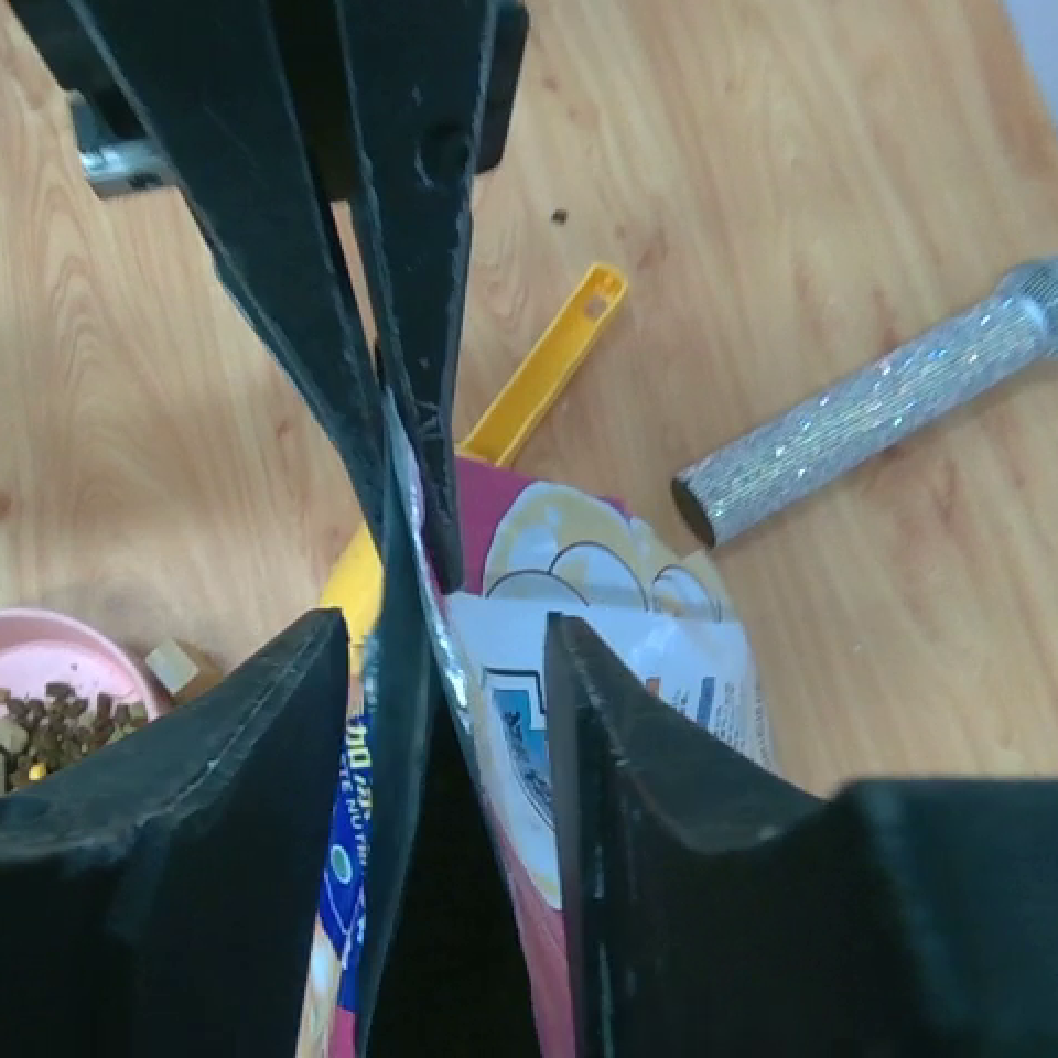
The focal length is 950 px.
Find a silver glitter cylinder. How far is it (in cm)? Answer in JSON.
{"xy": [1034, 320], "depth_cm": 44.7}
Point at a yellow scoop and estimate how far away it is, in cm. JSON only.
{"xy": [510, 408], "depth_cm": 45.3}
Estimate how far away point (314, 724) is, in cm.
11.8
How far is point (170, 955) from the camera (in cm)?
6.7
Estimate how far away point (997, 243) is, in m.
0.502
